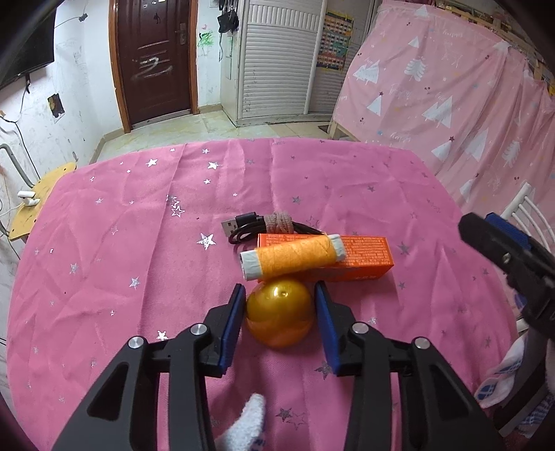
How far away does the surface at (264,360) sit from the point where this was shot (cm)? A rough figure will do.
Its depth is about 11 cm.
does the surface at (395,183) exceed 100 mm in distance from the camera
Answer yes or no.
yes
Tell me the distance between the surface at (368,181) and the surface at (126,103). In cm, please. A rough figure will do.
It's about 256 cm.
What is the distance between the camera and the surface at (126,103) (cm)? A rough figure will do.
150 cm from the camera.
